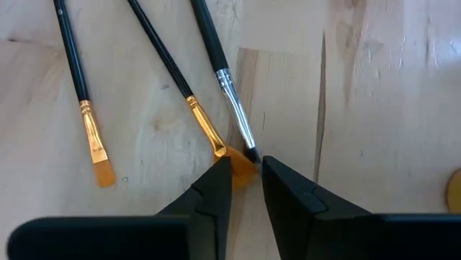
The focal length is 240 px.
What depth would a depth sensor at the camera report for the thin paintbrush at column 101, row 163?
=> That's 11.1 cm.
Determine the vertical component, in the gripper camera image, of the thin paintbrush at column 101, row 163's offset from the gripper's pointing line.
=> Roughly 0.1 cm up.
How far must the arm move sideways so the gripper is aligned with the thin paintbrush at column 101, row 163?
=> 7.1 cm left, approximately.
